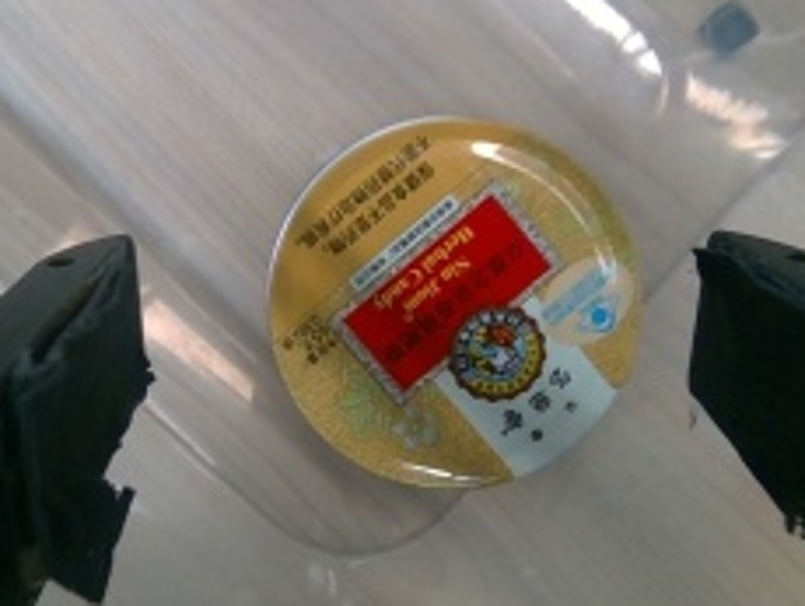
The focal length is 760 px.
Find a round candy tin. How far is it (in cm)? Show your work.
Pixel: (456, 285)
Edge pixels: (271, 303), (638, 303)
Size in pixels = 638 − 271 = 367 px
True size ≈ 6.8 cm
Distance from the camera = focal length × true size ÷ size in pixels = 760 × 6.8 ÷ 367 = 14.1 cm
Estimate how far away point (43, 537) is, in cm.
6.1
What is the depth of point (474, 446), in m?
0.142
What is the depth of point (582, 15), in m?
0.166
